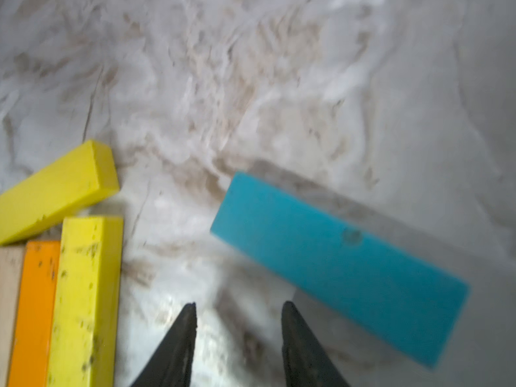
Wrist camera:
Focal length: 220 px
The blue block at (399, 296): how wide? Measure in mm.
around 29 mm
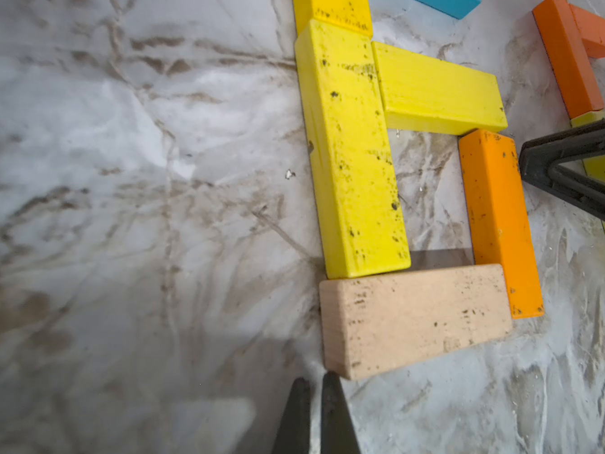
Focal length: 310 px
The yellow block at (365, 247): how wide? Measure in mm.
around 31 mm
